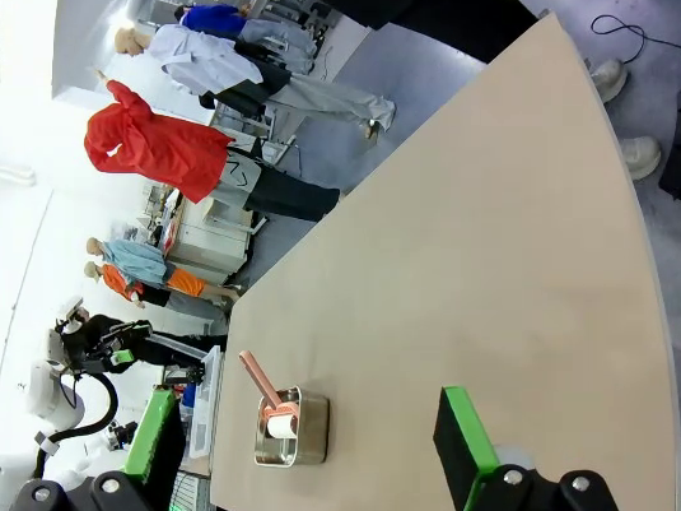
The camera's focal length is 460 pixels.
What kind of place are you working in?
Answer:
It looks like an indoor workshop or lab with mannequins and robot equipment in the background.
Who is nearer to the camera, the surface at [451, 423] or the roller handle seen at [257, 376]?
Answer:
surface at [451, 423]
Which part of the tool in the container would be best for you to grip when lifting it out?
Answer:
The handle sticking up.
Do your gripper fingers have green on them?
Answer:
Yes, they're green and black.
